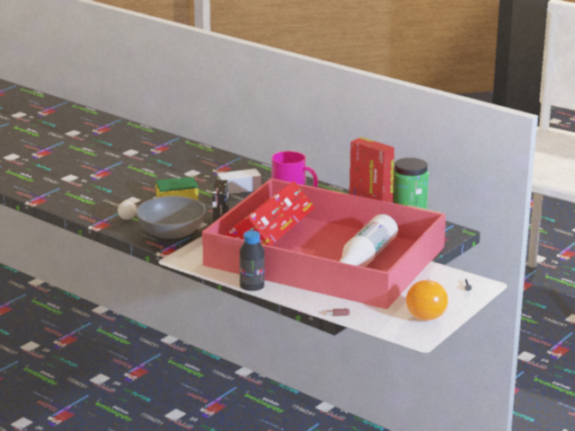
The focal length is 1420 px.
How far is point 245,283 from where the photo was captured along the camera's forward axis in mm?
2738

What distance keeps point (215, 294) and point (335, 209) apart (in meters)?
0.928

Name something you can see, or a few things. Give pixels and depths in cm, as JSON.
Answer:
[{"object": "box", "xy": [371, 170], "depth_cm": 294.9}]

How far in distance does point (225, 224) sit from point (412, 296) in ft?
1.531

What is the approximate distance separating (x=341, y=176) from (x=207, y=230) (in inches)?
26.83

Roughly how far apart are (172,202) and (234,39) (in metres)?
0.637

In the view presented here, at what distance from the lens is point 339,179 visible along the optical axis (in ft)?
11.246

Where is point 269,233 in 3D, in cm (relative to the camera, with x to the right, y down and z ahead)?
(-3.7, 3.5, 282.2)

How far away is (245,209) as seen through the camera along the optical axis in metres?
2.954

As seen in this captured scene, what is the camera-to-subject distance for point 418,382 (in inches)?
137.18

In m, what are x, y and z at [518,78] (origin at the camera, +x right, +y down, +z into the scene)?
(0.813, -0.482, 4.986)

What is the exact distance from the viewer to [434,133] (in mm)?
3200

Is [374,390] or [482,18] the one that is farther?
[482,18]

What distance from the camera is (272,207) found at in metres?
2.870

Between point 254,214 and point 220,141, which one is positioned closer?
point 254,214

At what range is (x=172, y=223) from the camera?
301.1cm

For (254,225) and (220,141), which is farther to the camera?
(220,141)

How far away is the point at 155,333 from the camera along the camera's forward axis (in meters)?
4.040
